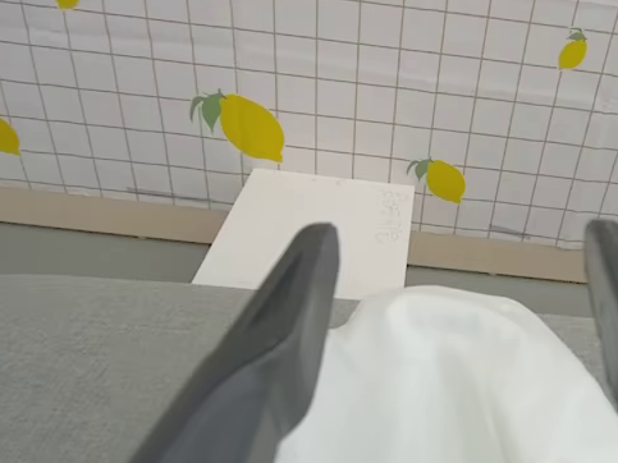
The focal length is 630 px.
**In this picture, how far from the camera is the white card seen at (358, 215)? (Unit: cm)**
77.9 centimetres.

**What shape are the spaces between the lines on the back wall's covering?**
They are roughly square, forming a grid.

**Camera-to-point at (577, 40) range? (Unit: cm)**
67.1 centimetres.

**How far away does the point at (531, 294) sit from the point where this was shot? (Unit: cm)**
85.6 centimetres.

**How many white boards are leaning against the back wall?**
There is one white board leaning there.

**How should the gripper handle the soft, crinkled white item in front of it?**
Pinch a fold gently and lift slowly.

